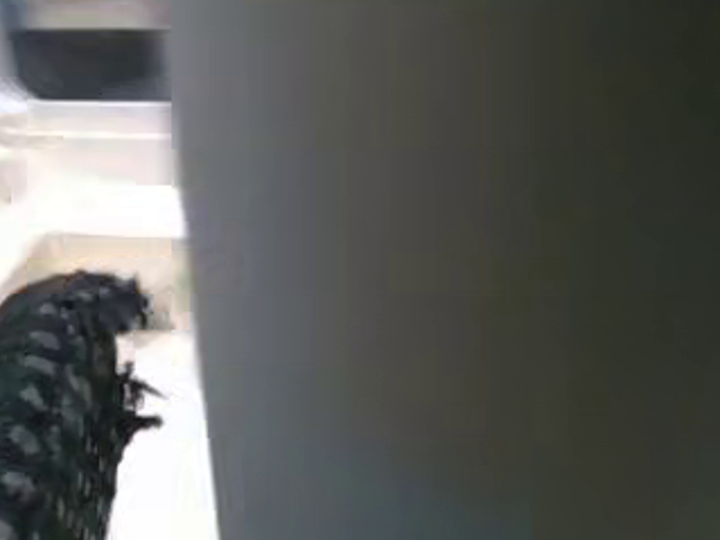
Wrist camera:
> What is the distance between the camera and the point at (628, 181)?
about 4.5 centimeters
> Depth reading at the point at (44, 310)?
about 8.4 centimeters
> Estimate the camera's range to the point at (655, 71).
about 4.2 centimeters
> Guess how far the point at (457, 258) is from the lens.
about 4.7 centimeters
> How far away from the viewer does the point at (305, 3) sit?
about 4.3 centimeters
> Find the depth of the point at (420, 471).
about 5.4 centimeters
